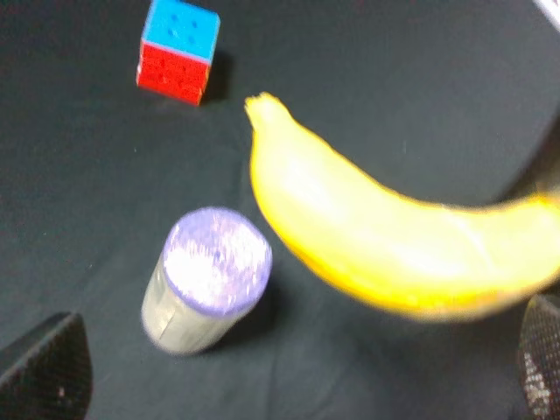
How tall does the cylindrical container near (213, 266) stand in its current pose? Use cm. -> Approx. 11.7 centimeters
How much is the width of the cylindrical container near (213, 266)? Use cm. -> Approx. 6.1 centimeters
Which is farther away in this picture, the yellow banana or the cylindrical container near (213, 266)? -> The cylindrical container
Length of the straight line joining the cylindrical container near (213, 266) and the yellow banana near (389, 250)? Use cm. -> Approx. 14.8 centimeters
